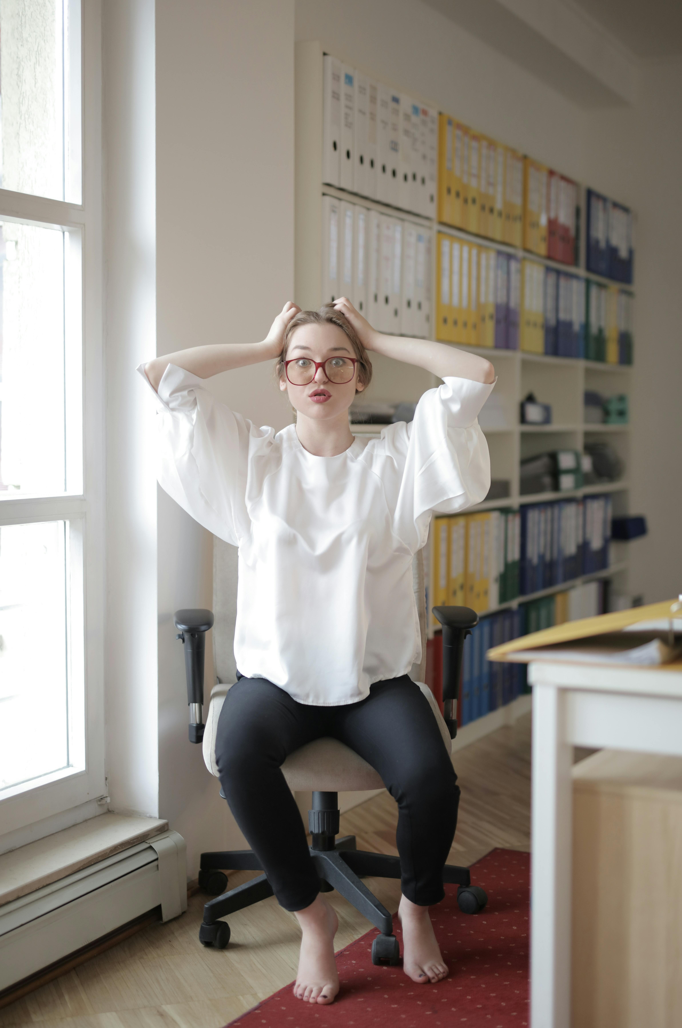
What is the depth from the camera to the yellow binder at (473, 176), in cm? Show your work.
Edge pixels: (474, 132), (473, 232)
True size parallel to the image plane ≈ 34.6 cm
Size in pixels = √((474 - 473)² + (232 - 132)²) = 100 px
Focal length ≈ 910 px
Distance = focal length × true size / size in pixels = 910 × 34.6 / 100 = 314.9 cm
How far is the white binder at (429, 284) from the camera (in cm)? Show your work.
Edge pixels: (429, 229), (427, 339)
True size parallel to the image plane ≈ 34.7 cm
Size in pixels = √((429 - 427)² + (339 - 229)²) = 110 px
Distance = focal length × true size / size in pixels = 910 × 34.7 / 110 = 287.1 cm
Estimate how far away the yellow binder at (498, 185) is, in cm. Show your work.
Edge pixels: (498, 142), (496, 240)
True size parallel to the image plane ≈ 35.4 cm
Size in pixels = √((498 - 496)² + (240 - 142)²) = 98 px
Distance = focal length × true size / size in pixels = 910 × 35.4 / 98 = 328.7 cm
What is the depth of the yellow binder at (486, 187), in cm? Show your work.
Edge pixels: (488, 138), (486, 236)
True size parallel to the image plane ≈ 34.8 cm
Size in pixels = √((488 - 486)² + (236 - 138)²) = 98 px
Distance = focal length × true size / size in pixels = 910 × 34.8 / 98 = 323.1 cm
